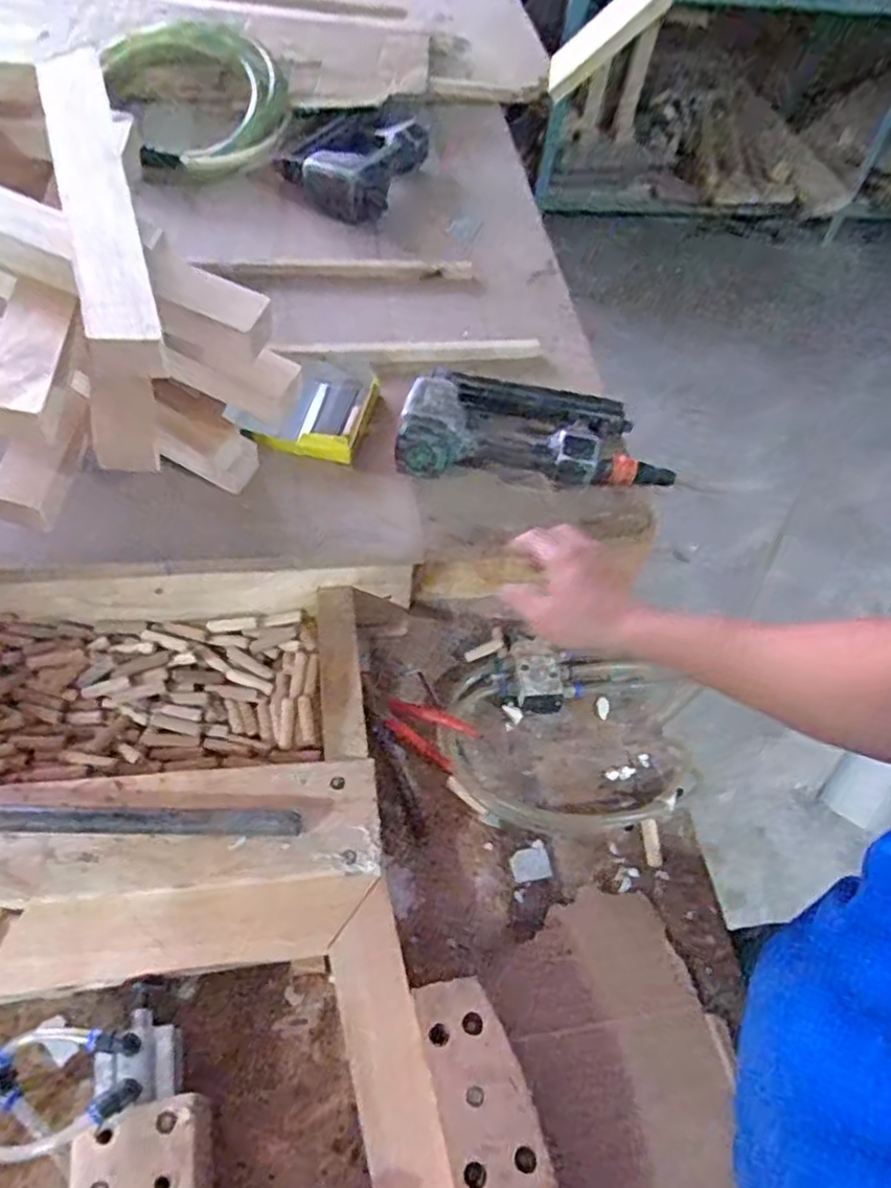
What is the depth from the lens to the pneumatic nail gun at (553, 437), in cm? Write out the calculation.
Edges: (395, 454), (675, 473)
True span across the view ≈ 29.0 cm
Span in the image = √((675 − 395)² + (473 − 454)²) = 281 px
Focal length ≈ 730 px
Depth = focal length × true span / span in the image = 730 × 29.0 / 281 = 75.3 cm
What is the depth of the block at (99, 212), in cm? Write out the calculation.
Edges: (65, 53), (132, 372)
True span across the view ≈ 24.0 cm
Span in the image = √((132 − 65)² + (372 − 53)²) = 326 px
Depth = focal length × true span / span in the image = 730 × 24.0 / 326 = 53.7 cm
